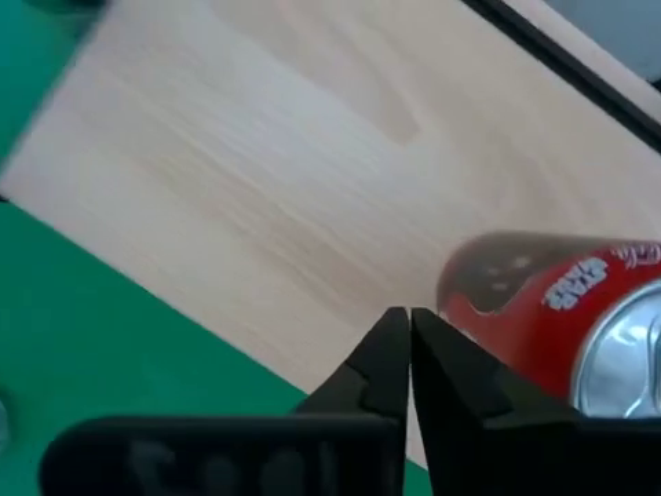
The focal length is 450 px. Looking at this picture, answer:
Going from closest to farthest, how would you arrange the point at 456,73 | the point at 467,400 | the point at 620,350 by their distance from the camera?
the point at 467,400 → the point at 620,350 → the point at 456,73

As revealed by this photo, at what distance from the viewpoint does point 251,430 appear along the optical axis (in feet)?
0.113

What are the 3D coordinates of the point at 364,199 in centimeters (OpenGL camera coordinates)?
(1.6, 2.3, -21.2)

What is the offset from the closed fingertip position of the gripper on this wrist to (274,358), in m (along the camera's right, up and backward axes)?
(-0.046, -0.035, -0.112)

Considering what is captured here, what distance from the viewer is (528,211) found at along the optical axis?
211 millimetres

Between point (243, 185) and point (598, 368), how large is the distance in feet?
0.537

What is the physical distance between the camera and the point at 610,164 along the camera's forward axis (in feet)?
0.679

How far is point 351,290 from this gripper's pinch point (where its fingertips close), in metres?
0.108

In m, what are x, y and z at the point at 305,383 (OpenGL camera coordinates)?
(-0.012, -0.066, -0.220)

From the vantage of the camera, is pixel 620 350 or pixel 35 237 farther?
pixel 35 237

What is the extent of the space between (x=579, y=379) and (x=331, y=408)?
0.235 feet

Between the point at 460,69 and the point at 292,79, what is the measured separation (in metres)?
0.079

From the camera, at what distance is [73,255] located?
26.7 centimetres

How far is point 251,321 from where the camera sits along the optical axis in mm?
219

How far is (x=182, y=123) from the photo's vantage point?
0.693ft

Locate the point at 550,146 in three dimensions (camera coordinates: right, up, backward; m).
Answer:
(0.106, 0.049, -0.208)

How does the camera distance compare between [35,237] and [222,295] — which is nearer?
[222,295]

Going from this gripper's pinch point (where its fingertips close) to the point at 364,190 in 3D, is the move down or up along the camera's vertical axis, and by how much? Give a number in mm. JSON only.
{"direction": "up", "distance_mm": 46}

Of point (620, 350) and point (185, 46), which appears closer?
point (620, 350)

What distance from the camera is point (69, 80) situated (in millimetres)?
211

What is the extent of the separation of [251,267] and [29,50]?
17.8cm

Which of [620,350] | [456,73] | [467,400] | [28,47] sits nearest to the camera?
[467,400]

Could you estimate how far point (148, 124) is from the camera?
212mm

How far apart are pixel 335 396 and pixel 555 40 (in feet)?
0.776

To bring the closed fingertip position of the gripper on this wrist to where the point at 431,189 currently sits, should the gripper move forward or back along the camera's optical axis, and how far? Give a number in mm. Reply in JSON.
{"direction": "forward", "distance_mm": 103}

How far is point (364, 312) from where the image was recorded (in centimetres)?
21.6
